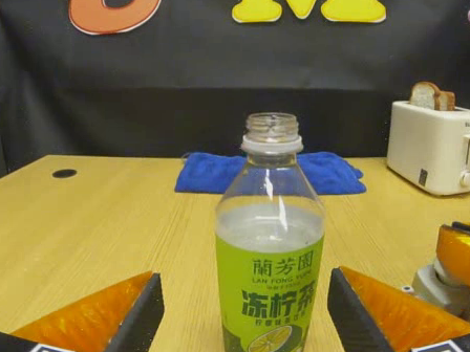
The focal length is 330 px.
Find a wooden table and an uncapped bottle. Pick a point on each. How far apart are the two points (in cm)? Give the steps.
Wooden table: pixel (43, 239), depth ≈ 34.4 cm
Uncapped bottle: pixel (268, 249), depth ≈ 14.5 cm
Offset across the image ≈ 27.2 cm
Depth offset = 34.4 − 14.5 = 19.9 cm
Distance = √(offset across the image² + depth offset²) = √(27.2² + 19.9²) = 33.7 cm
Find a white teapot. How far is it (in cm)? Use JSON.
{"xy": [432, 284], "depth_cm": 19.6}
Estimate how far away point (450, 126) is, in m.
0.438
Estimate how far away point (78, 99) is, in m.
0.709
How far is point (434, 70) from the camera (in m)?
0.622
